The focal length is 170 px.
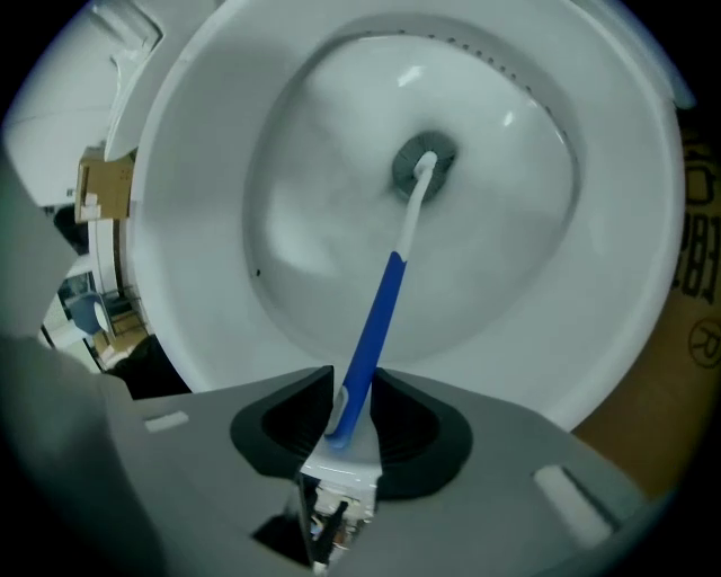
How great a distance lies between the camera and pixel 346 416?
0.093 meters

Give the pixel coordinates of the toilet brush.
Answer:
[388, 286]

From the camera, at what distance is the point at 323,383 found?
0.304 ft

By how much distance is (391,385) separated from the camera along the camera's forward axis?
8.2 cm
